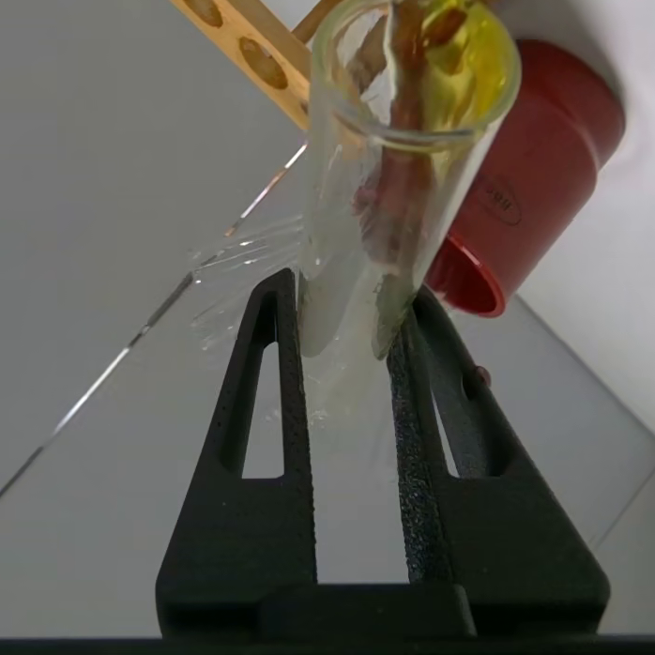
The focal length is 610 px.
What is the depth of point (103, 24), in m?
0.390
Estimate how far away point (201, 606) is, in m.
0.068
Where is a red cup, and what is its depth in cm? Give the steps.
Location: (557, 137)
Edges: (481, 314), (581, 61)
Size in pixels = √((581 - 481)² + (314 - 61)²) = 272 px
True size ≈ 10.5 cm
Depth = focal length · true size / size in pixels = 610 · 10.5 / 272 = 23.5 cm
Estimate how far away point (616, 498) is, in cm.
52.2
